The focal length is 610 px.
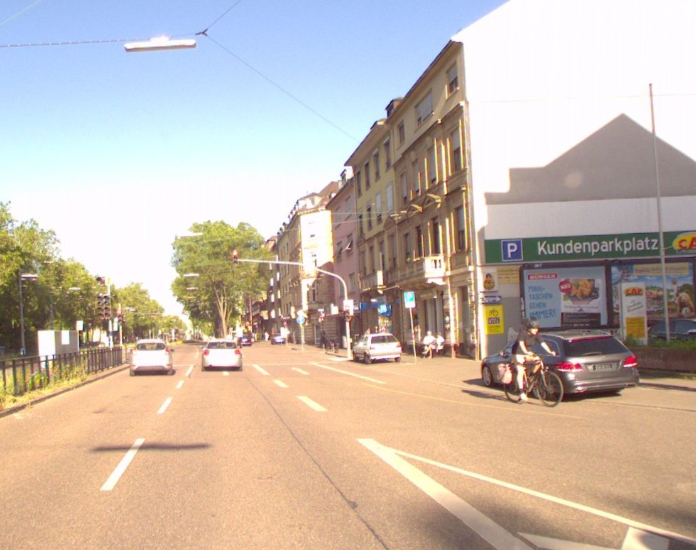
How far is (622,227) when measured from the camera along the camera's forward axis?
98.6 ft

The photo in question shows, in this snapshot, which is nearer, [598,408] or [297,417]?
[297,417]

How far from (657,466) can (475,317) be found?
21.3 meters

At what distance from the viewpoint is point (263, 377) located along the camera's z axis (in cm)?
2179

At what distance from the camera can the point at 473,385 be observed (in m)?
18.8

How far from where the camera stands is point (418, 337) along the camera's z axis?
35384 mm

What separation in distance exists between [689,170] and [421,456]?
27621 mm

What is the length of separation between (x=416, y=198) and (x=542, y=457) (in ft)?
92.4

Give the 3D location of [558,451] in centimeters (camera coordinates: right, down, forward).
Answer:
(259, 225, 841)

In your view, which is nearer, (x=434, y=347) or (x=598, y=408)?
(x=598, y=408)

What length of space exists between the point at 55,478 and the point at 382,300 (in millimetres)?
36856

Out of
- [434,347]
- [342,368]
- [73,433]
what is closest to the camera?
[73,433]

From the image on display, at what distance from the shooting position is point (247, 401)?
44.3 ft

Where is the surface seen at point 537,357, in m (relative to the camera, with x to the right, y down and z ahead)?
(3.80, 1.75, 13.89)

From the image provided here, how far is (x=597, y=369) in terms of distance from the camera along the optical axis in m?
14.6

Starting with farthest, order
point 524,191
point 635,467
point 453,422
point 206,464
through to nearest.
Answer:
1. point 524,191
2. point 453,422
3. point 635,467
4. point 206,464

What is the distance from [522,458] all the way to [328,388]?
32.6 feet

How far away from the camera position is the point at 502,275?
28.8 meters

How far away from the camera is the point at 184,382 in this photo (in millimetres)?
18921

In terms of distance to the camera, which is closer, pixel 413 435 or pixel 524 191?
pixel 413 435

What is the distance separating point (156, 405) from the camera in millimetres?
12514

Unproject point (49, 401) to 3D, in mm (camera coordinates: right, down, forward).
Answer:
(-7092, 2946, 13237)

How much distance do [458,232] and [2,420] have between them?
942 inches
